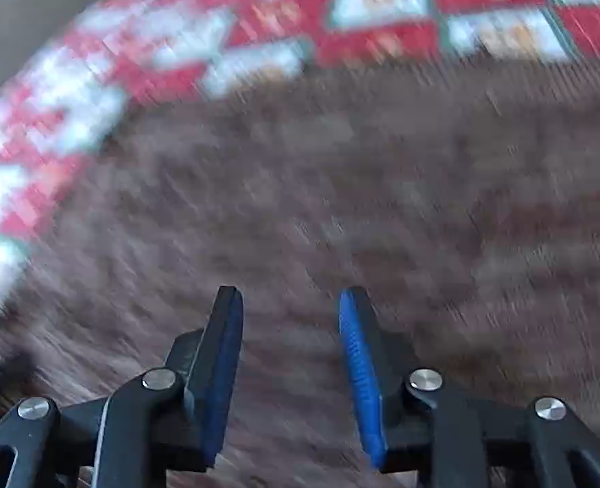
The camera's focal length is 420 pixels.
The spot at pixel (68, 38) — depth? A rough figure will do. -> About 66cm.
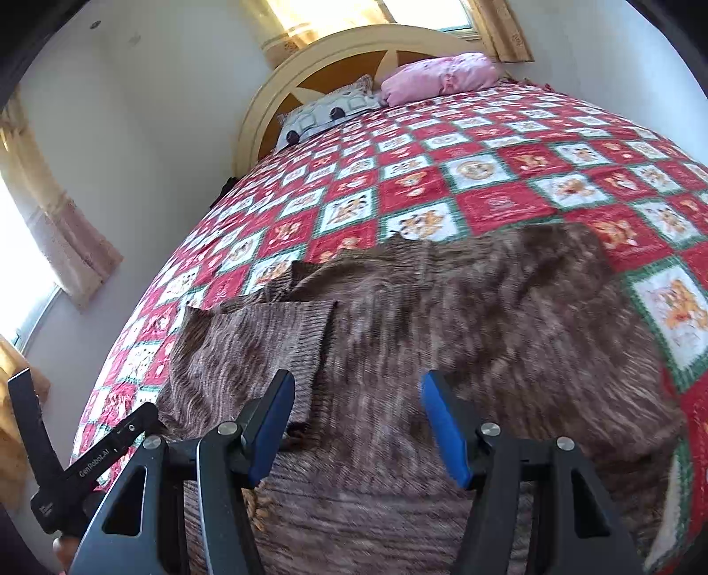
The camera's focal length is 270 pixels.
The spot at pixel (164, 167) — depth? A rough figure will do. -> About 145cm.
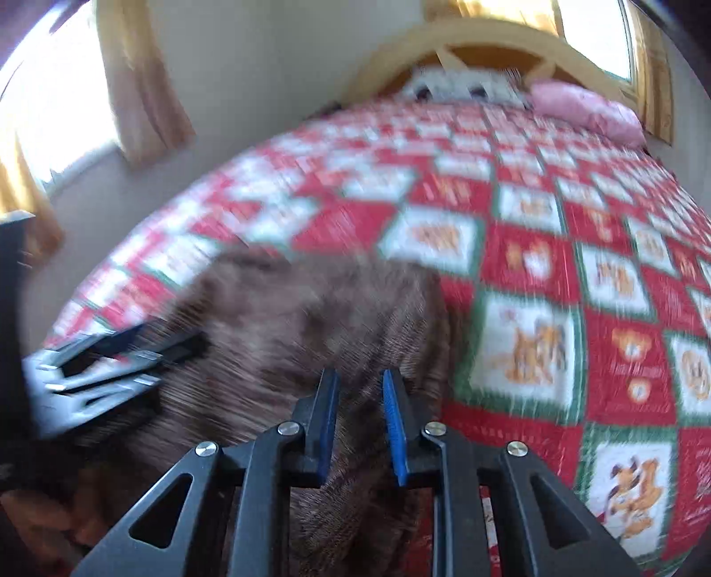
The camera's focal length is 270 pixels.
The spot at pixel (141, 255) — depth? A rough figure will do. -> About 35cm.
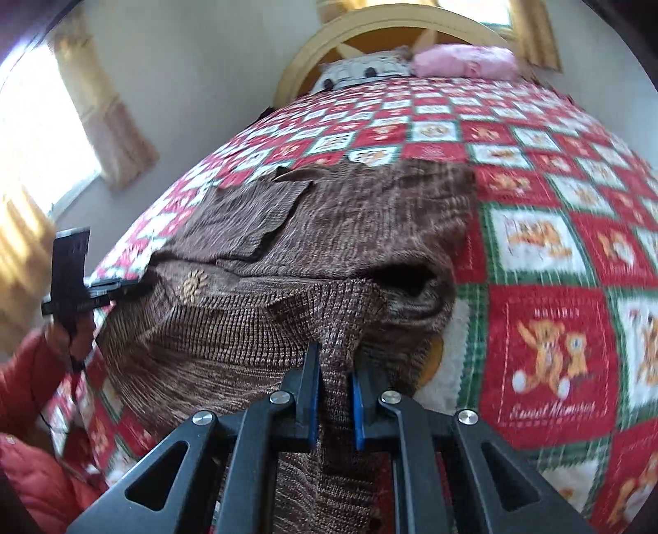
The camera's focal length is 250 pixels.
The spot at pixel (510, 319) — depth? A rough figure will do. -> About 11cm.
